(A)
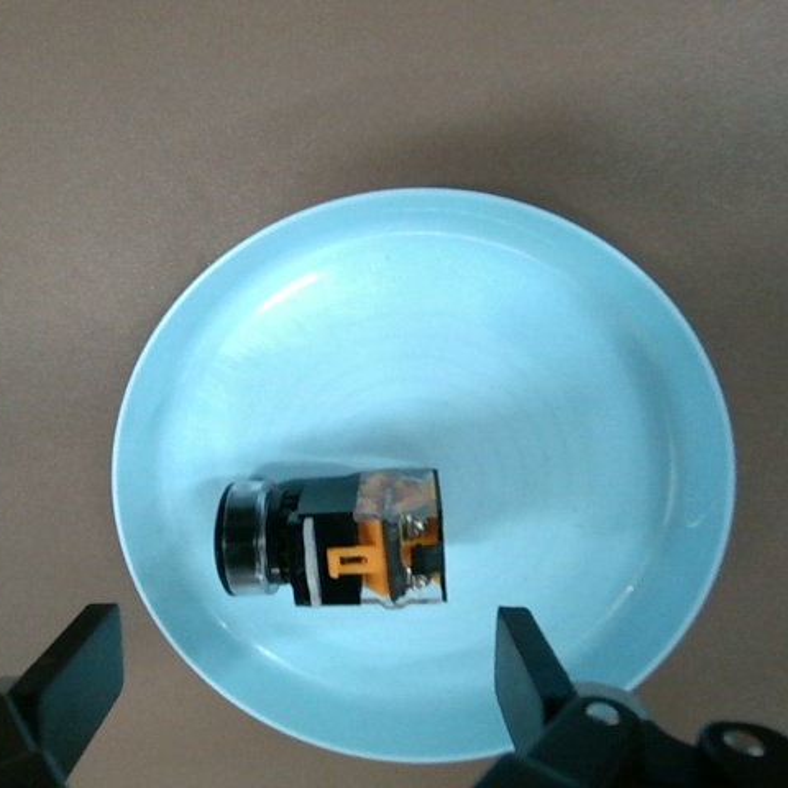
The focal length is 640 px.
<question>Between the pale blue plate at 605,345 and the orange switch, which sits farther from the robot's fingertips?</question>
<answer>pale blue plate</answer>
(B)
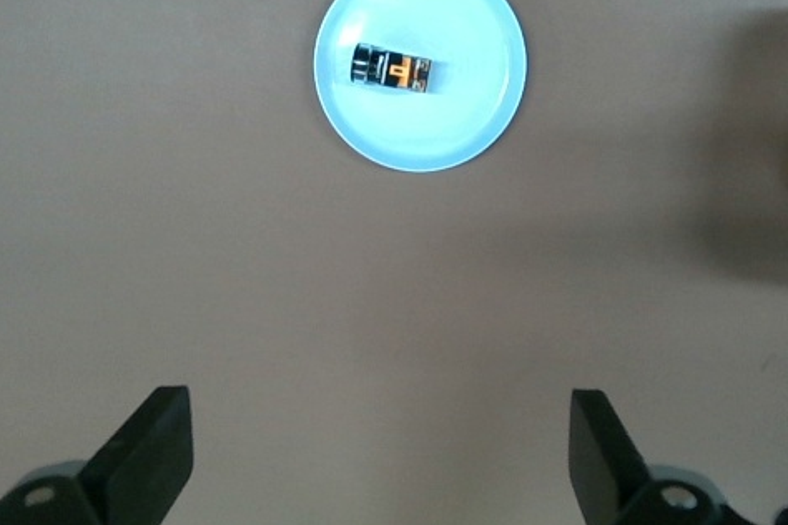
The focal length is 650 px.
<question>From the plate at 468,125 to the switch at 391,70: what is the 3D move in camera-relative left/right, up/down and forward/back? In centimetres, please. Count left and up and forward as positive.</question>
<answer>6.7, 4.3, -4.1</answer>
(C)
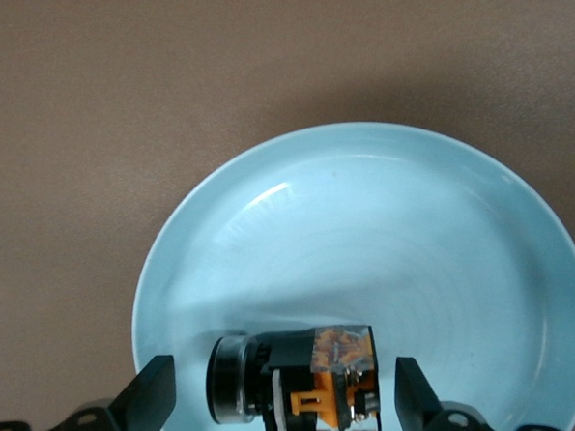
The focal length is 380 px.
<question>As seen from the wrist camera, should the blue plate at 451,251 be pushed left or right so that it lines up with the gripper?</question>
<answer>left</answer>
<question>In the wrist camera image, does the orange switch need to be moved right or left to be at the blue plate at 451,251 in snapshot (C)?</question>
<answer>right</answer>
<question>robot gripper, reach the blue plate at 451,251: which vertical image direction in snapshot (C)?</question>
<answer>up</answer>
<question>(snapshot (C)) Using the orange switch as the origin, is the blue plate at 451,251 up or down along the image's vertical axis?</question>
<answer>up</answer>
